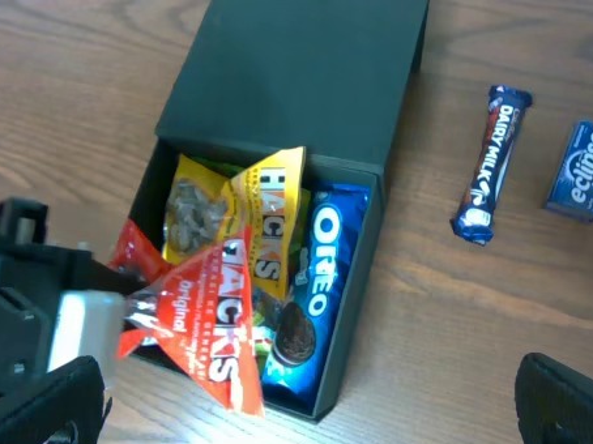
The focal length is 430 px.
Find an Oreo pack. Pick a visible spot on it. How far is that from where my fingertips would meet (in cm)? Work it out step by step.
Where the fingertips would meet: pixel (302, 388), depth ≈ 9.5 cm
Oreo pack: pixel (290, 378), depth ≈ 31.3 cm
Forward = object depth - fingertip depth = 31.3 - 9.5 = 21.8 cm
Right of the fingertips ≈ -0.9 cm
Down from the fingertips ≈ 7.3 cm
Distance = sqrt(forward^2 + right^2 + down^2) = sqrt(21.8^2 + (-0.9)^2 + 7.3^2) = 23.0 cm
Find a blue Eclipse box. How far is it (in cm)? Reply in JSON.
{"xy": [577, 195], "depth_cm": 33.3}
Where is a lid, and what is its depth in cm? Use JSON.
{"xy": [297, 69], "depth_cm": 35.4}
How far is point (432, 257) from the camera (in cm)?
36.8
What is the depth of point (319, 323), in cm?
31.8
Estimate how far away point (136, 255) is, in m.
0.284
